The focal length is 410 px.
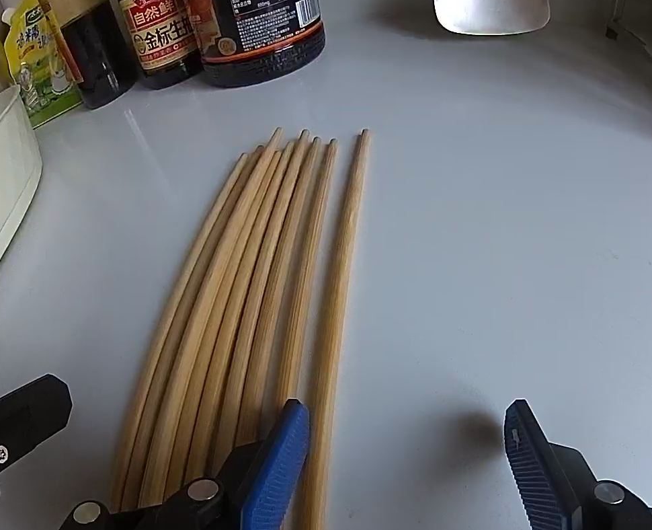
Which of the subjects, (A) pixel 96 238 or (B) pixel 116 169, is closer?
(A) pixel 96 238

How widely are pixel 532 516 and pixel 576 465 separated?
1.7 centimetres

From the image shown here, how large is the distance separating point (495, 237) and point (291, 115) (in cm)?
15.2

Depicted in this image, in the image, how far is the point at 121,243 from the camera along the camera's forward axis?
0.207 metres

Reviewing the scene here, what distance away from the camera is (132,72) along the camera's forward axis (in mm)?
365

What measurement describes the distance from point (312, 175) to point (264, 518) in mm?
160

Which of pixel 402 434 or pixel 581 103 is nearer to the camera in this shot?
pixel 402 434

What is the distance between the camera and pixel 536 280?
0.144 meters

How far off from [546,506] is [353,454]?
6.5 centimetres

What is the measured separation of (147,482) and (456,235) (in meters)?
0.151

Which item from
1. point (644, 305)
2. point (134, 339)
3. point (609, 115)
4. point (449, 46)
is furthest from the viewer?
point (449, 46)

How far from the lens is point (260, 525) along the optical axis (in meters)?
0.074

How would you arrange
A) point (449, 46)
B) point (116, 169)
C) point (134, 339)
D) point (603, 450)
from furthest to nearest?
1. point (449, 46)
2. point (116, 169)
3. point (134, 339)
4. point (603, 450)

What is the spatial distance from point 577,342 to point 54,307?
249 millimetres

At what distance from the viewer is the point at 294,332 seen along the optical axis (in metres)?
0.144

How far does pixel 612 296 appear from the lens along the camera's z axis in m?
0.132

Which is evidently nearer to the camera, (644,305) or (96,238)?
(644,305)

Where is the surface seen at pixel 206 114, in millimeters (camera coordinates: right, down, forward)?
(-89, -109, 278)

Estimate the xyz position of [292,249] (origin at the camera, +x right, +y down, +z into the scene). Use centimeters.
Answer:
(-1.4, -0.6, 17.3)

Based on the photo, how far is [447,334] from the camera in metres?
0.138

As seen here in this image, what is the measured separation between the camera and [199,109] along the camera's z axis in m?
0.287

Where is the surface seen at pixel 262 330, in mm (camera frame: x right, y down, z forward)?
(-23, 23, 148)

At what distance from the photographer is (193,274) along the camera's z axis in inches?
6.86
